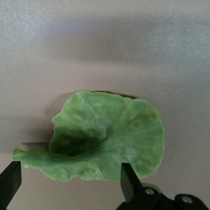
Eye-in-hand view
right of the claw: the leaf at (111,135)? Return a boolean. True
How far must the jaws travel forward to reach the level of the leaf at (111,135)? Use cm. The axial distance from the jaws to the leaf at (111,135) is 0.7 cm.
